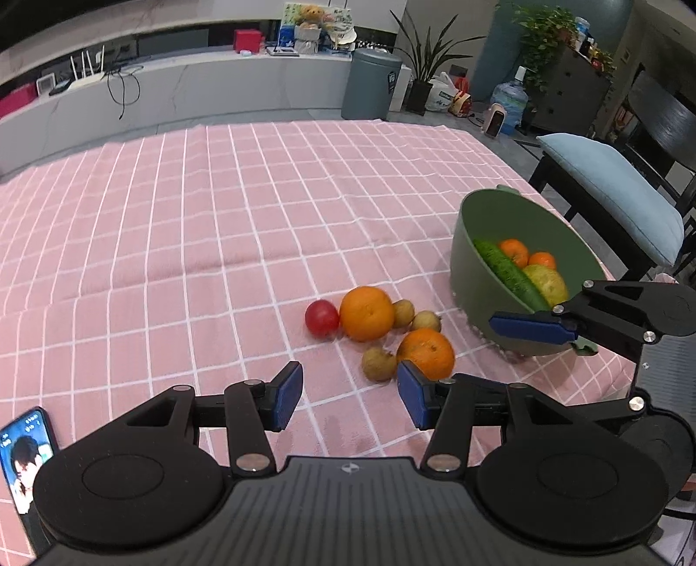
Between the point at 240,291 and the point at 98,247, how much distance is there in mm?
177

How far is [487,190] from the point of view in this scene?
0.32 metres

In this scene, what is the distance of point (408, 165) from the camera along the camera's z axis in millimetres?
477

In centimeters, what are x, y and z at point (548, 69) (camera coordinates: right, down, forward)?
(156.1, -172.3, 173.8)

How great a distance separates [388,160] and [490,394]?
44.6 centimetres

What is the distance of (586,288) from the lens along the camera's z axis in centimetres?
15.6

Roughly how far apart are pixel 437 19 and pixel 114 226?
7.091ft

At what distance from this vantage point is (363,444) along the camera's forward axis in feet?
0.69

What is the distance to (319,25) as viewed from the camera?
130.4cm

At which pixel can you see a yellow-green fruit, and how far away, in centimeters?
[546,285], 27.2 centimeters

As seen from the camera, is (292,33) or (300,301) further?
(292,33)

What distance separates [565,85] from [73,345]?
315.5 centimetres

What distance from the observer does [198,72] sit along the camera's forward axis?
3.682 feet

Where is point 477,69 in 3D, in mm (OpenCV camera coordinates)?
(959, -1641, 1881)

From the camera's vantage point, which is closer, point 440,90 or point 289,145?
point 289,145

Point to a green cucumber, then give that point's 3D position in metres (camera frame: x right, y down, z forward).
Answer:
(509, 275), at (0.145, -0.012, 0.270)

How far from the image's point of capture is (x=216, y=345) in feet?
0.77

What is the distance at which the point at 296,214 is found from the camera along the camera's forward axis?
349 mm

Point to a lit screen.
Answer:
[24,453]

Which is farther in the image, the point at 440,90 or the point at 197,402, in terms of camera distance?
the point at 440,90
